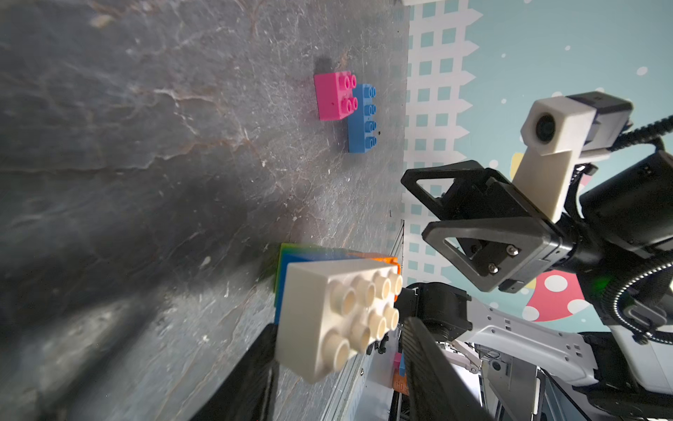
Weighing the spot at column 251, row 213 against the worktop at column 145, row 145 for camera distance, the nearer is the worktop at column 145, row 145.
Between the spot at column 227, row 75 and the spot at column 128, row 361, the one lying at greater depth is the spot at column 227, row 75.
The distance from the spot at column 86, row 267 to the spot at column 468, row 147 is sixty-eight centimetres.
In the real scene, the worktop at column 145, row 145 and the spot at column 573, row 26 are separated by seventy-four centimetres, point to point.
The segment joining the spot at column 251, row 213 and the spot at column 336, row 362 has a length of eight centimetres.
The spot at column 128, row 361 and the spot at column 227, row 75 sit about eleven centimetres from each other.
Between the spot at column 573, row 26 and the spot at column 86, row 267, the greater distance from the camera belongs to the spot at column 573, row 26.
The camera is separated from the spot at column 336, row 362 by eight centimetres.
